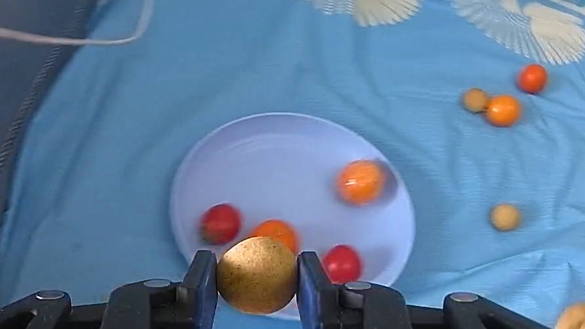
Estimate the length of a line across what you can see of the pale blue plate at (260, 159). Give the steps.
Physical span ~ 19.6 cm
Opposite edges: (173, 180), (413, 210)
Span in pixels = sqrt((413 - 173)**2 + (210 - 180)**2) = 242 px
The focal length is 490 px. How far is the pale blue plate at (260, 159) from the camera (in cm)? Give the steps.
Depth = focal length * physical span / span in pixels = 490 * 19.6 / 242 = 39.7 cm
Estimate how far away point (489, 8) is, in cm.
62.4
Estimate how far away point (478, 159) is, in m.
0.458
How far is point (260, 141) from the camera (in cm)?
43.1
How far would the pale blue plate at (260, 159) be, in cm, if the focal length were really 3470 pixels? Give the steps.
Depth = focal length * physical span / span in pixels = 3470 * 19.6 / 242 = 281.0 cm
